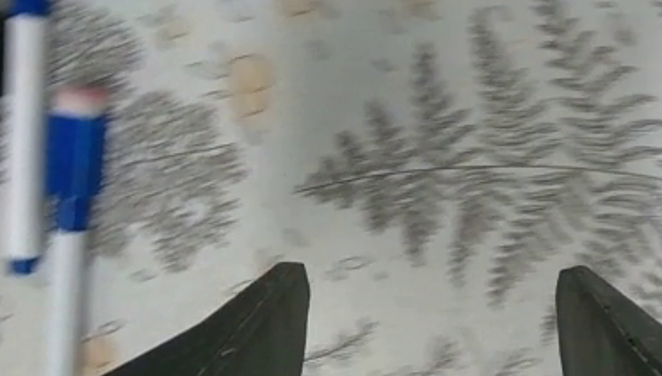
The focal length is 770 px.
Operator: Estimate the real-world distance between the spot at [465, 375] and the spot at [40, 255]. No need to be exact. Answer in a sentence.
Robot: My estimate is 128 mm.
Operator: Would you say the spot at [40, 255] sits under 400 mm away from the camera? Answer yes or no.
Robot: yes
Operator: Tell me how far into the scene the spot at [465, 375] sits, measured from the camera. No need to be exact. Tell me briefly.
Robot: 222 mm, roughly.
